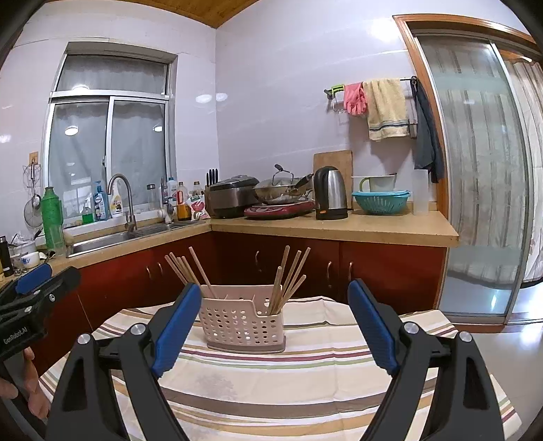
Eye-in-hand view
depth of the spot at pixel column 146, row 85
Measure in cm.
Maybe 140.3 centimetres.
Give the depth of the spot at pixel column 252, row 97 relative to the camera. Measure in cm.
154.2 centimetres from the camera.
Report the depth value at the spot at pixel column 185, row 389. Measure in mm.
It's 293 millimetres away.
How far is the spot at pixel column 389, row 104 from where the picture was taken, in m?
It's roughly 0.883 metres from the lens.
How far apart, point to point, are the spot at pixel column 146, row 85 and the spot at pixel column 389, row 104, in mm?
They're about 1918 millimetres apart.
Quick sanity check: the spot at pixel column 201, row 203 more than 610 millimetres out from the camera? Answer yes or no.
Yes.
